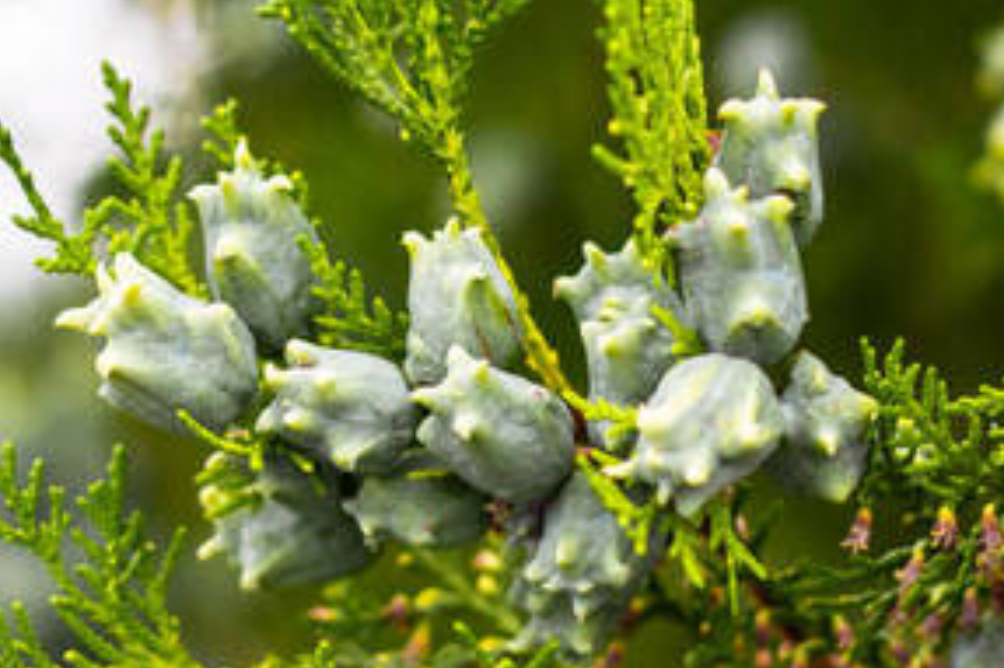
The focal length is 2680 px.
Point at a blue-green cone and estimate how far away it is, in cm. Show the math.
Position in the image: (257, 250)
Endpoints: (236, 148), (285, 344)
Span in pixels = sqrt((285 - 236)^2 + (344 - 148)^2) = 202 px
Physical span: about 1.8 cm
Distance = focal length * physical span / span in pixels = 2680 * 1.8 / 202 = 23.9 cm
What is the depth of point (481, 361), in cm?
22.2
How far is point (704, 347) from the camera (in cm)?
22.6
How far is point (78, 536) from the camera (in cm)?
23.4
